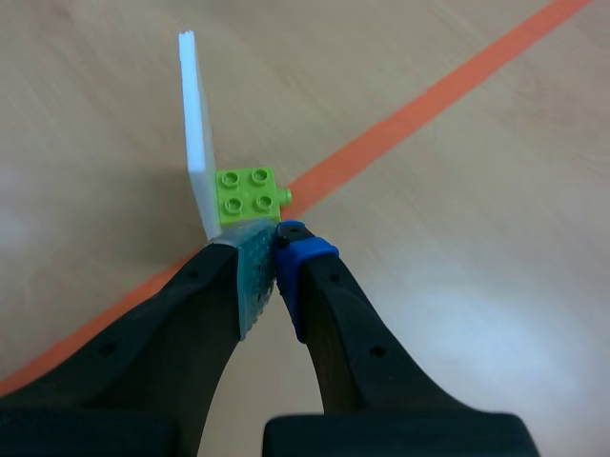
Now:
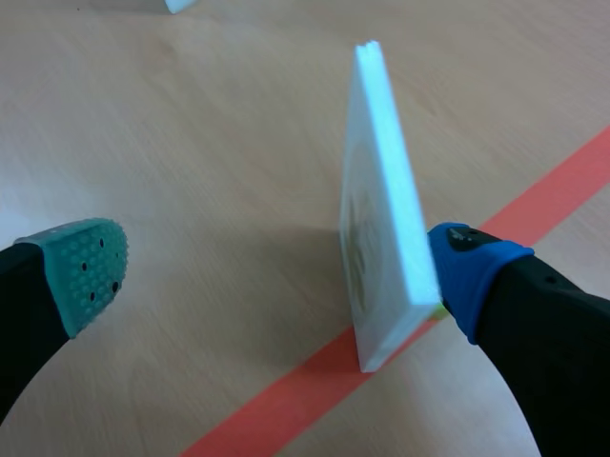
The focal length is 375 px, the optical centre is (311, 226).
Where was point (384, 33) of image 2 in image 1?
[256, 20]
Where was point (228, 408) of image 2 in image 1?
[113, 295]
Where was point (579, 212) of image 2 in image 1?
[379, 160]
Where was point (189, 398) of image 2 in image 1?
[81, 290]
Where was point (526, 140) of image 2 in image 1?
[352, 109]
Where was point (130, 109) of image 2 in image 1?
[28, 65]
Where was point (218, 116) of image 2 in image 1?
[112, 77]
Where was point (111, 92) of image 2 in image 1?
[8, 48]
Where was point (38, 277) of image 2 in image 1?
out of view
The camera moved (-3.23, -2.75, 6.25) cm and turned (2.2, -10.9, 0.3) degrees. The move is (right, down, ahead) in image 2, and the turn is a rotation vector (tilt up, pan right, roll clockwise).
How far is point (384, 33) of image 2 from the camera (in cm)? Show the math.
Same point in image 1: (256, 20)
Lens distortion: small
With the camera's turn undone = (256, 20) rotated by (-2.2, 10.9, -0.3) degrees = (327, 40)
Parallax in x = 327 - 384 = -57 px
Pixels from centre = 327 - 311 = 16 px
Depth = (focal length · move right - pixels from centre · move ahead) / parallax = (375 · (-3.23) - 16 · 6.25) / (-57) = (-1211.25 - 100) / (-57) = -1311.25 / (-57) = 23.0 cm
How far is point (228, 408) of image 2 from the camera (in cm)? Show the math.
Same point in image 1: (113, 295)
Lens distortion: small
With the camera's turn undone = (113, 295) rotated by (-2.2, 10.9, -0.3) degrees = (196, 305)
Parallax in y = 305 - 408 = -103 px
Pixels from centre = 305 - 226 = 79 px
Depth = (focal length · move down - pixels from centre · move ahead) / parallax = (375 · (-2.75) - 79 · 6.25) / (-103) = (-1031.25 - 493.75) / (-103) = -1525 / (-103) = 14.8 cm
